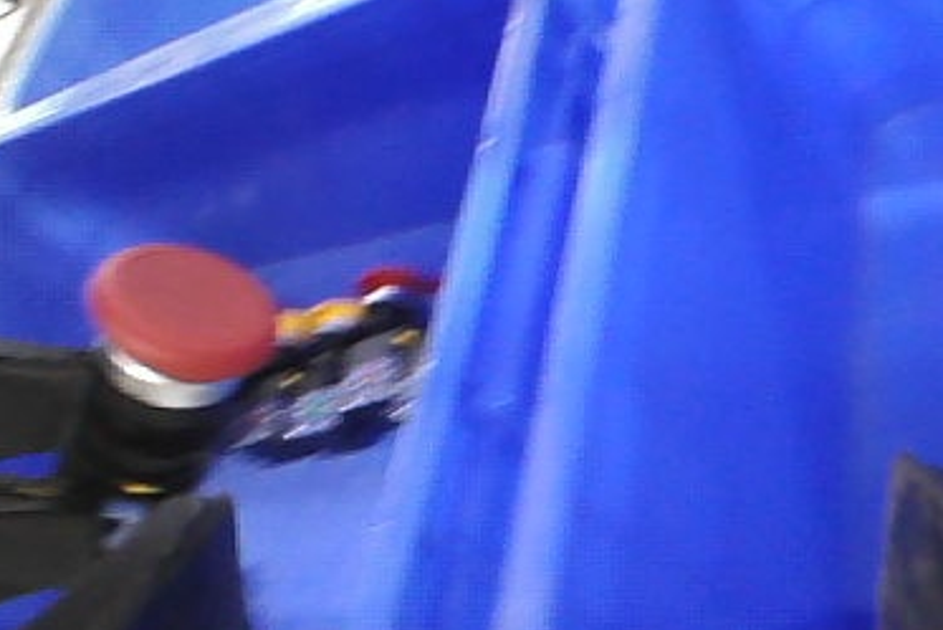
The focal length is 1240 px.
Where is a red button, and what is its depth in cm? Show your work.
Position in the image: (180, 309)
Edge pixels: (99, 268), (271, 354)
Apparent span = sqrt((271 - 99)^2 + (354 - 268)^2) = 192 px
Real span ≈ 3.7 cm
Distance = focal length * real span / apparent span = 1240 * 3.7 / 192 = 23.9 cm
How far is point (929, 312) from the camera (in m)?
0.475
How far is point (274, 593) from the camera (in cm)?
61.9
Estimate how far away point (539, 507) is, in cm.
32.1
